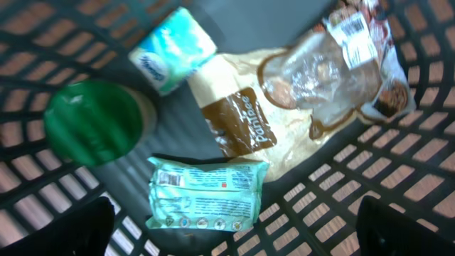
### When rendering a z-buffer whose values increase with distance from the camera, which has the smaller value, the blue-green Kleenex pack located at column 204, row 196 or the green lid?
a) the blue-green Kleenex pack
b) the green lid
b) the green lid

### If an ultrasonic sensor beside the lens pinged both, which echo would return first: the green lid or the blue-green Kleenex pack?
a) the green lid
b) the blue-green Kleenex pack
a) the green lid

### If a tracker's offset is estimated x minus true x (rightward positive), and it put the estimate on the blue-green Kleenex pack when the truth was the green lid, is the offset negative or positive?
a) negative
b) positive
b) positive

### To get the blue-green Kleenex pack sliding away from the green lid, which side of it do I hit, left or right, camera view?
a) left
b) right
a) left

